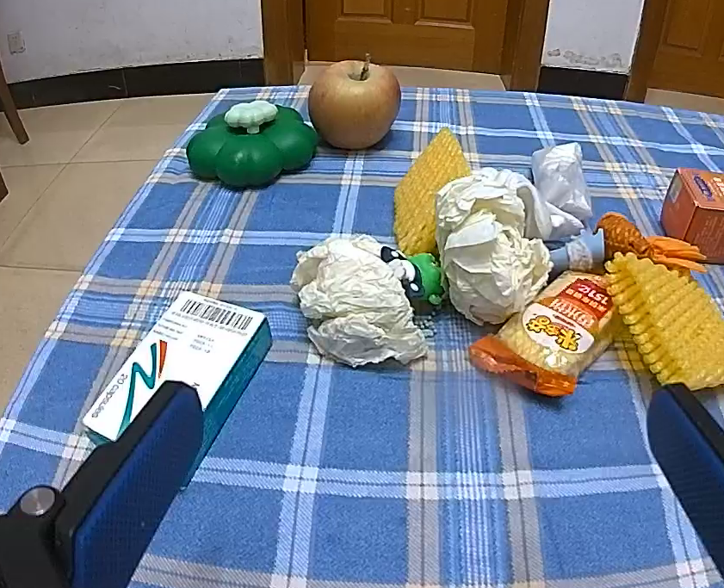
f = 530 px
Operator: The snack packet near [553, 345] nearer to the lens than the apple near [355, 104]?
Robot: yes
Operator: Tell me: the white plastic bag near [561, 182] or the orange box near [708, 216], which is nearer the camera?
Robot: the orange box
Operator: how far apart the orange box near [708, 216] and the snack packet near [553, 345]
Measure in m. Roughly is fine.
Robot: 0.15 meters
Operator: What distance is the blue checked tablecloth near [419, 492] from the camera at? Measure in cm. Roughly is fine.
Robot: 20 centimeters
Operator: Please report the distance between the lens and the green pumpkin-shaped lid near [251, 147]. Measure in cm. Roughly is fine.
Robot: 35 centimeters
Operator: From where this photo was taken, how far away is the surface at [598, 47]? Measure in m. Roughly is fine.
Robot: 1.60 meters
